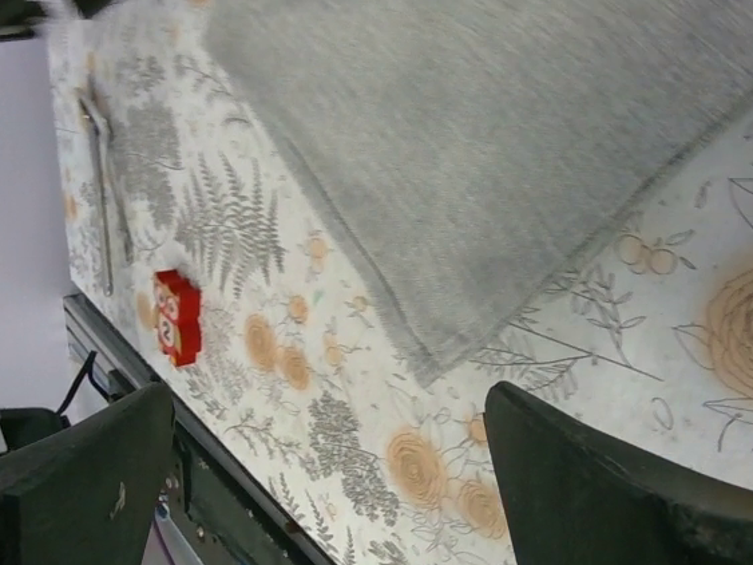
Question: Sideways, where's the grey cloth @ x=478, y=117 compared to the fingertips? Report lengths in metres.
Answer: right 0.056m

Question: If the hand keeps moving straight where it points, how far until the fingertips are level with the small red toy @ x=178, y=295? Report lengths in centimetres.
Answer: roughly 21.8cm

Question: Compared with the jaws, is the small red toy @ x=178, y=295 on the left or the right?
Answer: left

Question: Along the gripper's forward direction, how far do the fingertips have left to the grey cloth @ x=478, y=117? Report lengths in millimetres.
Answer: roughly 119mm

